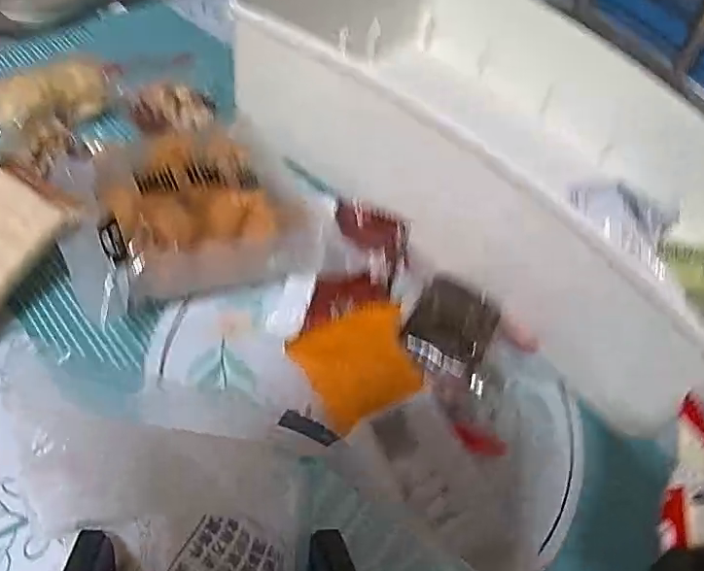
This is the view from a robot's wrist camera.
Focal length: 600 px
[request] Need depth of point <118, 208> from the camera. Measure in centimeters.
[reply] 23.9 centimeters.
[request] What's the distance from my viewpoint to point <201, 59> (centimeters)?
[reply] 40.4 centimeters.
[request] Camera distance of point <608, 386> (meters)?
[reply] 0.268 meters.
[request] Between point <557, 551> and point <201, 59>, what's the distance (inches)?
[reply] 14.8 inches.
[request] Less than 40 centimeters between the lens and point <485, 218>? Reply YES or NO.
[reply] YES.
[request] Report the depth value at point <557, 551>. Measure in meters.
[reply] 0.237 meters.
